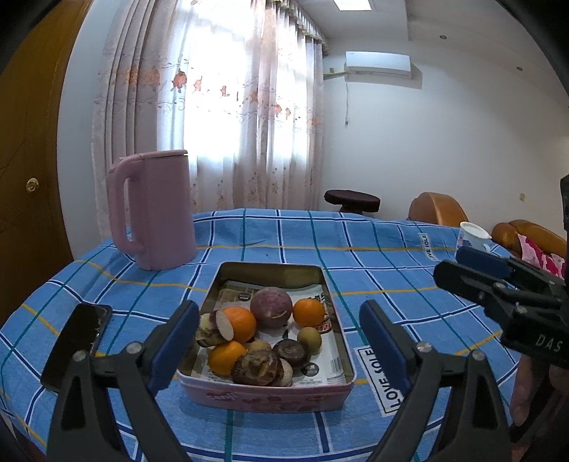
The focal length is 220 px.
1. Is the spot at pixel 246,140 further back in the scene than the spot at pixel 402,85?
No
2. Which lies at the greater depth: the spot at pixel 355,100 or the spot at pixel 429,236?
spot at pixel 355,100
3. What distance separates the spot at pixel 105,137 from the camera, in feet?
1.9
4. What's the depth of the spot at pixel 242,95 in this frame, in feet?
4.0
